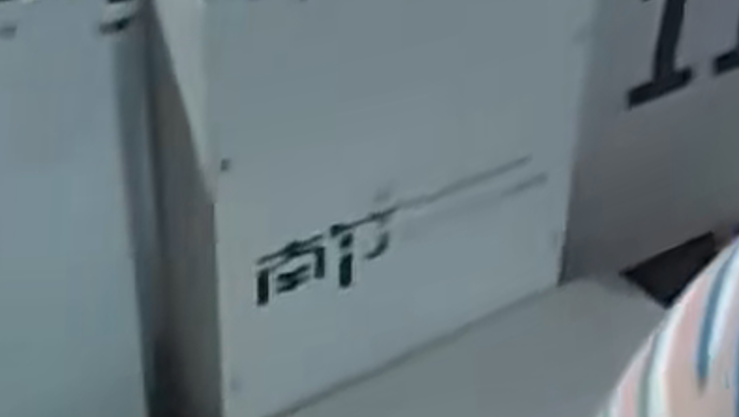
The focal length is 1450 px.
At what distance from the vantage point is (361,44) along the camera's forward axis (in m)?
1.039

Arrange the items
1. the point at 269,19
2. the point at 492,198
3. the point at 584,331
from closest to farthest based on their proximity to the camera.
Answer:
1. the point at 269,19
2. the point at 492,198
3. the point at 584,331

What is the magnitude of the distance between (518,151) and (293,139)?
241 millimetres

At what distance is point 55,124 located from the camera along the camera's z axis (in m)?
1.005

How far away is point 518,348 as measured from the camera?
1304 mm

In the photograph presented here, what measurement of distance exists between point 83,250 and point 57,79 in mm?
153

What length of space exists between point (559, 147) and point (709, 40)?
230 mm

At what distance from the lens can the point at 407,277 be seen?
3.861 ft

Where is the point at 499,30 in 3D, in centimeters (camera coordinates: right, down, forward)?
(10.0, -13.6, 112.5)

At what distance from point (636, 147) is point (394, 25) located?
42.7 cm

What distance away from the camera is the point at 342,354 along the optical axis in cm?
116.5

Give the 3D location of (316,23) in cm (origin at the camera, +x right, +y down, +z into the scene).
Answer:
(-3.7, -12.6, 100.0)

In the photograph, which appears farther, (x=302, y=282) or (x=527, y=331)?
(x=527, y=331)

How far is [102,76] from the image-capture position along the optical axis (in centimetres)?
101.0

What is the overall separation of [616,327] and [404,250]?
318 mm

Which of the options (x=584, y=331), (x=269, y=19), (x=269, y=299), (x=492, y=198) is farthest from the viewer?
(x=584, y=331)

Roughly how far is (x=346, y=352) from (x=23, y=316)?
26.0 cm

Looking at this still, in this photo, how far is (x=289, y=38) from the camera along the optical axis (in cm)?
99.1

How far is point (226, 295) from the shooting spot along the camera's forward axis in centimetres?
106.6

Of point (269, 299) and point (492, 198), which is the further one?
point (492, 198)

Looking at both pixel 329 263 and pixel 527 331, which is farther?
pixel 527 331

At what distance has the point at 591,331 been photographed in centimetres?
136.8

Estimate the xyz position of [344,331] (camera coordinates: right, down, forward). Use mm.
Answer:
(-20, 98, 1154)
